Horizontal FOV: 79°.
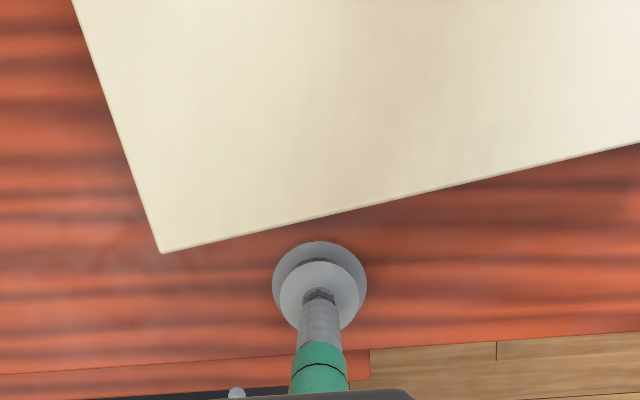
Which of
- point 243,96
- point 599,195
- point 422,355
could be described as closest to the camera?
point 243,96

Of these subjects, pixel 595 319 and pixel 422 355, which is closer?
pixel 595 319

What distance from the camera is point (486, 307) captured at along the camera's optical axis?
18.9cm

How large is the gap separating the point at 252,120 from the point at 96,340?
140mm

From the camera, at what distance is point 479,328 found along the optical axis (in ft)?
0.63

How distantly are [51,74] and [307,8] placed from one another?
11.5 cm

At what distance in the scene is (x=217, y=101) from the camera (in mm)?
139

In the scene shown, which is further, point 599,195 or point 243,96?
point 599,195

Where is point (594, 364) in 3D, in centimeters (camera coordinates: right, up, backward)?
(75.5, -45.2, -107.8)

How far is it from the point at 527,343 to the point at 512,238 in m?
1.07

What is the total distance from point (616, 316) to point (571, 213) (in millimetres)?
59

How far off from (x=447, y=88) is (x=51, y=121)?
0.17 metres

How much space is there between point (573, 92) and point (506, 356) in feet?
3.69

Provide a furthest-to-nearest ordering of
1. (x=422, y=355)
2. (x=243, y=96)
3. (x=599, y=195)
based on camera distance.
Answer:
(x=422, y=355) → (x=599, y=195) → (x=243, y=96)

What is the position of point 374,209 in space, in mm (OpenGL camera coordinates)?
(25, -4, -179)

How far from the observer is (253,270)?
18.5cm

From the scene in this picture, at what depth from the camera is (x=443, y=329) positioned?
192mm

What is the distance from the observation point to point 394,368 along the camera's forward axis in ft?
3.54

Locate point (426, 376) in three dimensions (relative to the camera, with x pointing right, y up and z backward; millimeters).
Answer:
(295, -489, -1085)

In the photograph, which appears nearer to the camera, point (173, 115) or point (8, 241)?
point (173, 115)

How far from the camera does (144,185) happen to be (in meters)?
0.15

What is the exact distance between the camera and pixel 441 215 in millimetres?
179

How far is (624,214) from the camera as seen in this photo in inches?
7.07
